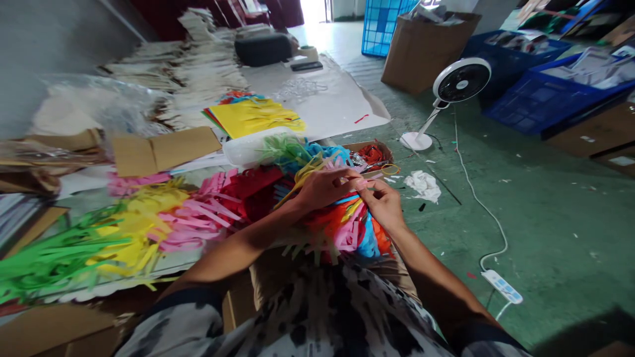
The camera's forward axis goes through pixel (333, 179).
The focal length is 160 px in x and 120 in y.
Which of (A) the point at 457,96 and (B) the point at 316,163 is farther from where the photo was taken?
(A) the point at 457,96

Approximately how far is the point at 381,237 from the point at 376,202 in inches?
4.41

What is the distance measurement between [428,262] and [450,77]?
3.823 ft

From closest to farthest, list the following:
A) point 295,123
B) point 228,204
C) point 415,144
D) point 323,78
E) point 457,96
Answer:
point 228,204
point 295,123
point 323,78
point 457,96
point 415,144

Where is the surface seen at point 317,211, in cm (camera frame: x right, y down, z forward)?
(-3.1, 8.3, 30.7)

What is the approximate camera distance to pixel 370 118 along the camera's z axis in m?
0.54

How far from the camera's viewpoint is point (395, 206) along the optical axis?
294 millimetres

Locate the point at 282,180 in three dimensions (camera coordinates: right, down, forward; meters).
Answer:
(-0.125, 0.005, 0.382)

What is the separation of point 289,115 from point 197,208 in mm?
454

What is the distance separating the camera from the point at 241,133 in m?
0.47

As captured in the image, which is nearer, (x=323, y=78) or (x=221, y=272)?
(x=221, y=272)

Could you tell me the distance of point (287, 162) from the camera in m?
0.39

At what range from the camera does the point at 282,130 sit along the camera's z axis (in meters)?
0.46

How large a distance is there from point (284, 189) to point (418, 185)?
32.2 cm

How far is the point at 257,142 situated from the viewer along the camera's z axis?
444 millimetres

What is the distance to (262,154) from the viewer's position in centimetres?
40.4

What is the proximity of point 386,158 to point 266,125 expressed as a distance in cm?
86.9

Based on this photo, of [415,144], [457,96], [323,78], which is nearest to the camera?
[323,78]

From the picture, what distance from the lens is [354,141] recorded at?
1.52 m

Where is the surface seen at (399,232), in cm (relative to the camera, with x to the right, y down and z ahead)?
(12.0, 13.0, 28.6)

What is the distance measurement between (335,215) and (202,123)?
573mm

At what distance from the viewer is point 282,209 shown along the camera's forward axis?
0.26 meters
